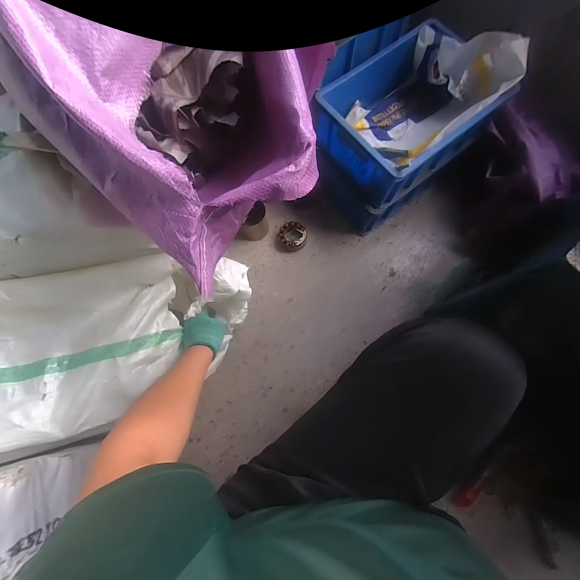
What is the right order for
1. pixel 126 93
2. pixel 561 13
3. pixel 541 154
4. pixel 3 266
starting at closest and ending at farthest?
1. pixel 126 93
2. pixel 3 266
3. pixel 541 154
4. pixel 561 13

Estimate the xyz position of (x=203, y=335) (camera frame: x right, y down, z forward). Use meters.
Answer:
(-0.178, 0.094, 0.586)

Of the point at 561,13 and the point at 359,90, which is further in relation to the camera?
the point at 561,13

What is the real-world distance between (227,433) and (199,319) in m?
0.354

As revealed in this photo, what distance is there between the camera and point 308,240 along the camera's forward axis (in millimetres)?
890

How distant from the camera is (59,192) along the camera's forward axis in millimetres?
431

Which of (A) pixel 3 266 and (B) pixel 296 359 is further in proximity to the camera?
(B) pixel 296 359

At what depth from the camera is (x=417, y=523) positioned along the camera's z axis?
11.47 inches

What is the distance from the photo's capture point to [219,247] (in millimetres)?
320

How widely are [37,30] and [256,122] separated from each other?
0.277 m

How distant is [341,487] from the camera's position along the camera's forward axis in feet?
1.127

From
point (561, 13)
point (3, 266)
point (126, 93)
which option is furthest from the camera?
point (561, 13)

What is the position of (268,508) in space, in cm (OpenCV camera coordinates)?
(-2.7, 27.7, 36.4)

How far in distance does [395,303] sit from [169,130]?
0.706 m

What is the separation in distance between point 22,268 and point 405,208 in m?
0.971

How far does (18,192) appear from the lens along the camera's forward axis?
0.423m

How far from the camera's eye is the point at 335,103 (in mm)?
719

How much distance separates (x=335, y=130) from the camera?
2.348 feet

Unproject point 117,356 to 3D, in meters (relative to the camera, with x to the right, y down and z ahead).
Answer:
(-0.318, 0.122, 0.529)

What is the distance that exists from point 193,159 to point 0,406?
0.519 m

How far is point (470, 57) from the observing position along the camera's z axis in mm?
699

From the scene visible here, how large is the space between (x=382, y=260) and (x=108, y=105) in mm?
763

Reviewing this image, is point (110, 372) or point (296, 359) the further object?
point (296, 359)
